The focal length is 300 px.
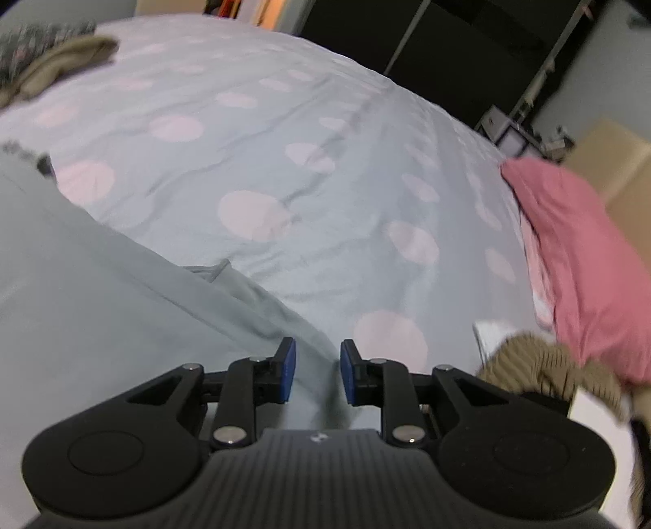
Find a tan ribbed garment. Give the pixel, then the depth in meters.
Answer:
(545, 370), 0.241 meters

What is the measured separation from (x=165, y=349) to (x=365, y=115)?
23.59 inches

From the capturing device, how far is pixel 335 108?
0.538 meters

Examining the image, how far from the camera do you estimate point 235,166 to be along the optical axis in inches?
12.16

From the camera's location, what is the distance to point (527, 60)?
1.300 meters

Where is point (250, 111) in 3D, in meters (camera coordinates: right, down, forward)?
(-0.105, -0.247, 0.403)

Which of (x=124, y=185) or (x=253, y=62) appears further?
(x=253, y=62)

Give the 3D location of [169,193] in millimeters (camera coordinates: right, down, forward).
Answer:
(-139, -76, 251)

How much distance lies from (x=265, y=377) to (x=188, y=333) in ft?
0.327

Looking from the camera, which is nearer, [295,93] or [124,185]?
[124,185]

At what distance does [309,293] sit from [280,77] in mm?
553

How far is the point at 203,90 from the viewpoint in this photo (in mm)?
403

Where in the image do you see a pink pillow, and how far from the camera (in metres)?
(578, 252), 0.421 metres

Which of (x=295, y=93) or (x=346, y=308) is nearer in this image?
(x=346, y=308)

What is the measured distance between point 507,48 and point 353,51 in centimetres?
109.3

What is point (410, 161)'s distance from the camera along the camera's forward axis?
0.509 metres

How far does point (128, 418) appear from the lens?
2.13 inches

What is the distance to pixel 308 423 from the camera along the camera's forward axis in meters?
0.153

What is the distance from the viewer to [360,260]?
29.2cm
